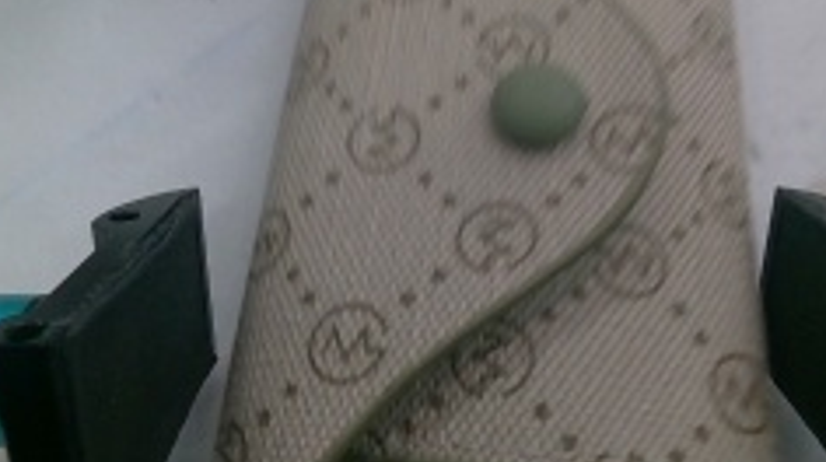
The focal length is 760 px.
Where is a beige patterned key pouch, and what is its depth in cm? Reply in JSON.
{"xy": [502, 372], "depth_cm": 7.7}
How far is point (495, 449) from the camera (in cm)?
7.4
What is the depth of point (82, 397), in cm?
6.4
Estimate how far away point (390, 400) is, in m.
0.07
